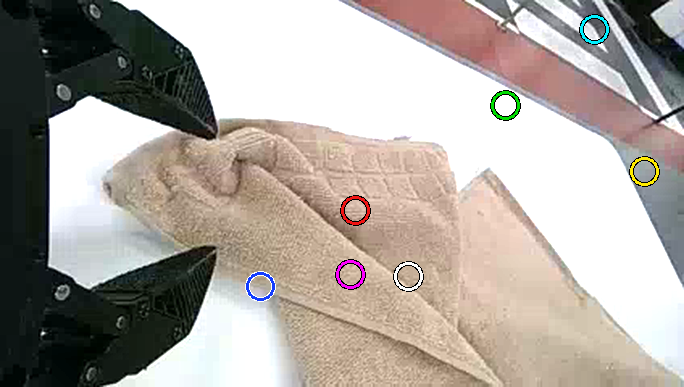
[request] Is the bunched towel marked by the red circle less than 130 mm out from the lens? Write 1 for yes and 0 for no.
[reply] 0
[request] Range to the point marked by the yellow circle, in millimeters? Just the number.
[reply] 3159
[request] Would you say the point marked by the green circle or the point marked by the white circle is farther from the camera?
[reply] point marked by the green circle
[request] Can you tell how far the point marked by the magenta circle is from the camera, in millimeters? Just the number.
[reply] 240
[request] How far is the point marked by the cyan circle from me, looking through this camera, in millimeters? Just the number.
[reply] 4550
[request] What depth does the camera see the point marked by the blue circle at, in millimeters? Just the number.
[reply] 225
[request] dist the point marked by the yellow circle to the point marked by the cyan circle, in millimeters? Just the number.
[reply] 2461
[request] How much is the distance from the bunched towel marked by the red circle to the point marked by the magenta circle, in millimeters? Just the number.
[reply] 54
